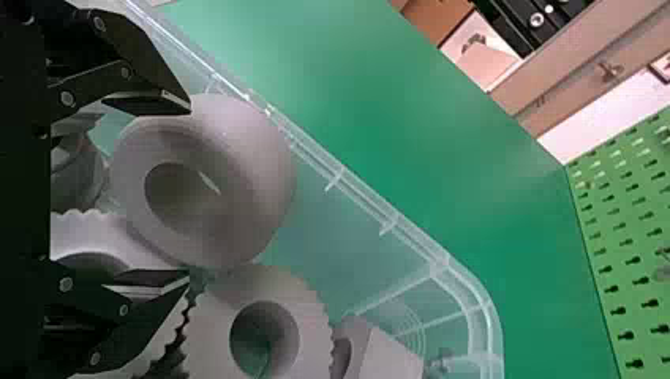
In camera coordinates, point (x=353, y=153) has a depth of 20.3in.
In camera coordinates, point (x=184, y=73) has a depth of 7.9in.
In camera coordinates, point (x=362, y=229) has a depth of 9.4in.
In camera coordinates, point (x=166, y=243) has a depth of 8.1in.
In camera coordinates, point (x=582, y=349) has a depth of 21.0in.
